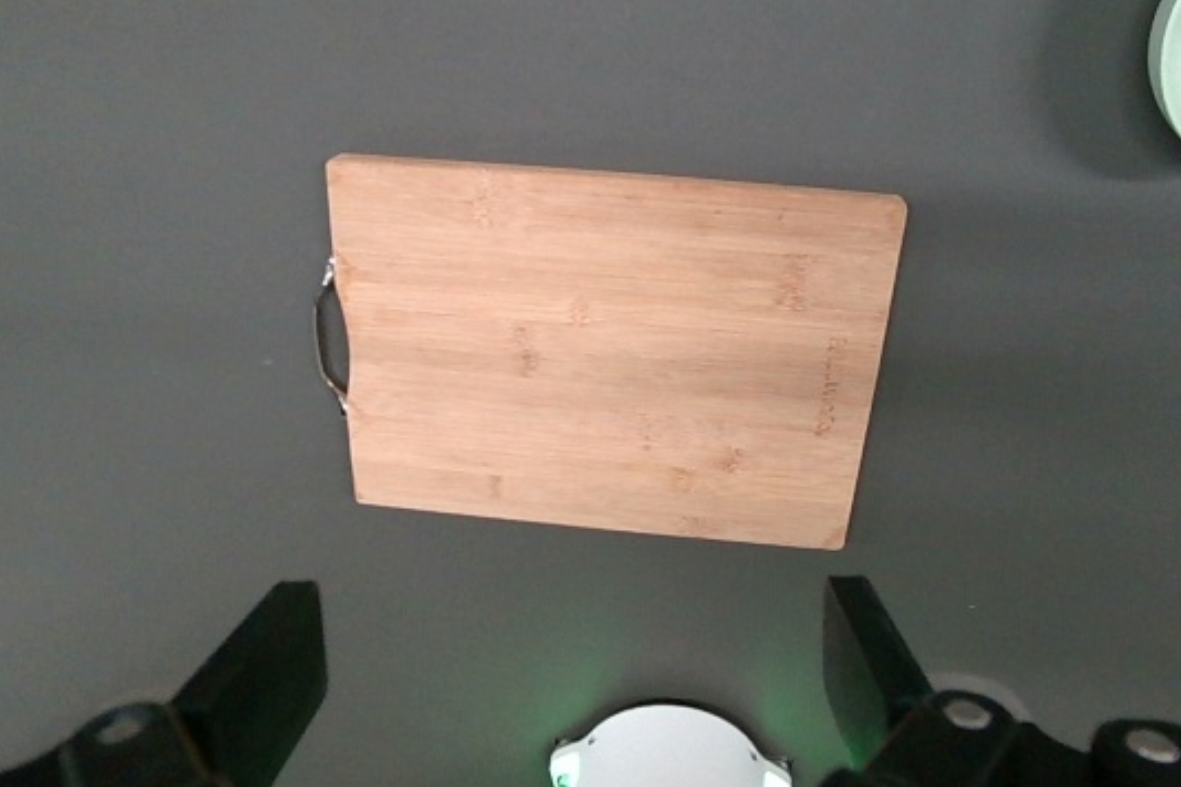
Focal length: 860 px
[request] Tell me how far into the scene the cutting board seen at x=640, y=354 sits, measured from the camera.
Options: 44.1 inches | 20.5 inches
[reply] 20.5 inches
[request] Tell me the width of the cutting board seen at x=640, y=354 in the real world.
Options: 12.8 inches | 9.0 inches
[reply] 12.8 inches
